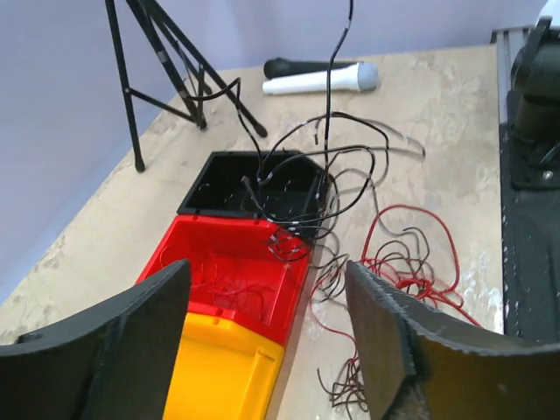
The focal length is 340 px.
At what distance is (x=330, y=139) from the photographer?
578 mm

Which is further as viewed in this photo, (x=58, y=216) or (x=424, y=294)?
(x=58, y=216)

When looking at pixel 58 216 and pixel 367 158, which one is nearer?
pixel 367 158

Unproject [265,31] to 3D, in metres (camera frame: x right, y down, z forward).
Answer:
(-0.046, -0.415, 0.778)

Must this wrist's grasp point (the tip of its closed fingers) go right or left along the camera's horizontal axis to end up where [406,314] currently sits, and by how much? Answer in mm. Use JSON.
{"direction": "right", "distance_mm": 39}

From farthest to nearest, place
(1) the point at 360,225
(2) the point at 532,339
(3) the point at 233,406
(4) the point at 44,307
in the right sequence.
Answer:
1. (4) the point at 44,307
2. (1) the point at 360,225
3. (3) the point at 233,406
4. (2) the point at 532,339

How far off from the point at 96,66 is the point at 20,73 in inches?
5.83

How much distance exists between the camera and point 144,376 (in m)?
0.099

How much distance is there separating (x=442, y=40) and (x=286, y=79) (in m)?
0.317

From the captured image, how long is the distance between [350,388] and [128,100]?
565 millimetres

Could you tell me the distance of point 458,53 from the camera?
63.1 centimetres

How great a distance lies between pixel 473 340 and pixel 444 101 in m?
0.583

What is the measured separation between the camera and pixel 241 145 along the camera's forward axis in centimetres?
63.8

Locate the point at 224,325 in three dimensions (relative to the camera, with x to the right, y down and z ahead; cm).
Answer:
(-5.9, 10.8, 32.8)

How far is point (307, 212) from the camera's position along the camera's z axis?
0.435 metres

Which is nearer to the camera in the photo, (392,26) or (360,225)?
(360,225)

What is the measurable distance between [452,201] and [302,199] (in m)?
0.201

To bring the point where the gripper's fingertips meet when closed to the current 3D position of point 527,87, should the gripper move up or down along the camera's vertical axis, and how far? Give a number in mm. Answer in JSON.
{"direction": "up", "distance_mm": 165}

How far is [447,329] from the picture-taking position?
0.251ft

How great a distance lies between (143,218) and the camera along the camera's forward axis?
586 mm

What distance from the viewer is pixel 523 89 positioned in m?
0.383

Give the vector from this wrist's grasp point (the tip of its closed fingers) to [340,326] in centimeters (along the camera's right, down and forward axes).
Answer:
(6.9, 10.1, 22.7)

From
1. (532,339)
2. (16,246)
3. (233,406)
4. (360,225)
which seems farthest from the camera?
(16,246)

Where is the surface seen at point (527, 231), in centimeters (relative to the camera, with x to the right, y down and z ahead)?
(27.2, 2.1, 37.9)

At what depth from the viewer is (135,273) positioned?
0.510 meters

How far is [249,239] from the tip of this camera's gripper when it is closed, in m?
0.277

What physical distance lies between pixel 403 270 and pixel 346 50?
55.2 cm
